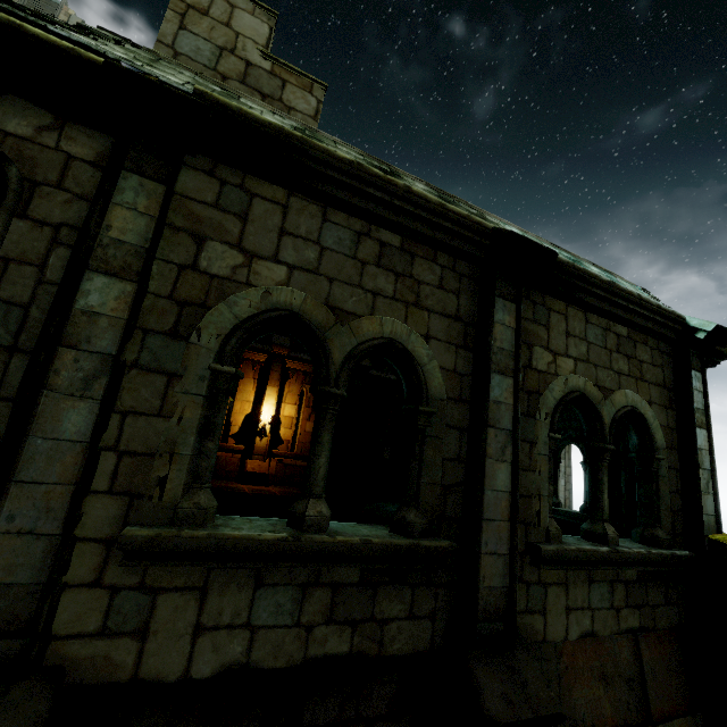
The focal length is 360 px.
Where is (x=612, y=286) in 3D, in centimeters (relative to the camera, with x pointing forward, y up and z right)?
(493, 104, 338)

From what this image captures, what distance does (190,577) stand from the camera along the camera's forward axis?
8.55 feet

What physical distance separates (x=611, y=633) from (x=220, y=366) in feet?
17.3

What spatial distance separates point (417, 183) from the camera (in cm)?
555

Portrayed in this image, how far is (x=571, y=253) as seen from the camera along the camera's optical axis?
7.06 meters

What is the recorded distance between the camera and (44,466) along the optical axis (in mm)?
2398

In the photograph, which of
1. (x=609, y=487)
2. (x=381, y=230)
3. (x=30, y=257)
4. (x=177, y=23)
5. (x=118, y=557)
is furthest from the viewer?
(x=609, y=487)

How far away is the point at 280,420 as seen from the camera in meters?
14.8

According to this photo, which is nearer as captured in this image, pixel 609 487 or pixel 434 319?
pixel 434 319

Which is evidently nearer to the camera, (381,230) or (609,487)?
(381,230)

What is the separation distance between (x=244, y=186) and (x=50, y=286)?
1702 millimetres

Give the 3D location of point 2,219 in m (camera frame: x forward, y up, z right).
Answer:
(2.60, 1.03, -2.58)

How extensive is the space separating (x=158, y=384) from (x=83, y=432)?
1.81 feet

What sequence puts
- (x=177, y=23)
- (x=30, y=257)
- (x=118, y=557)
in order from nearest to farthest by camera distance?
(x=118, y=557) → (x=30, y=257) → (x=177, y=23)

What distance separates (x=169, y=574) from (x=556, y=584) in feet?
12.7

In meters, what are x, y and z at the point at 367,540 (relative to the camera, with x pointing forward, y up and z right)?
(3.01, -1.46, 0.03)

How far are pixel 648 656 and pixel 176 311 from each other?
6.46 meters

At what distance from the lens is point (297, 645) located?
282 centimetres

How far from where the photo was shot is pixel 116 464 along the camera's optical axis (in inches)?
100

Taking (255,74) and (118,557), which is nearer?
(118,557)

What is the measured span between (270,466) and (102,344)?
41.0 feet

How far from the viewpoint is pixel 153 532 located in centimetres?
241

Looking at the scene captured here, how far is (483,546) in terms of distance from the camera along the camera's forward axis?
3.51 metres
